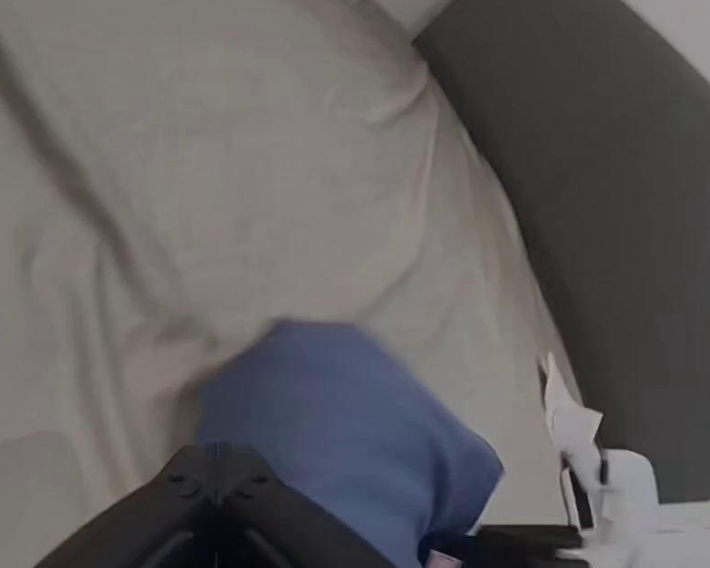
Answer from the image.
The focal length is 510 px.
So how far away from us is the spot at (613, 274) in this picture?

86.7 centimetres.

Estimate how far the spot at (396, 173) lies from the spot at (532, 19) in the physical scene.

84.3 centimetres.

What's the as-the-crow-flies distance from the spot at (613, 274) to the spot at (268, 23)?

70.7 centimetres.

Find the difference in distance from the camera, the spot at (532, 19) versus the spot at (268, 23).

57.3 centimetres.

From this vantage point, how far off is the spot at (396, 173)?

62.6 centimetres.

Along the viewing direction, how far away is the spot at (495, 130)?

114.6 centimetres.

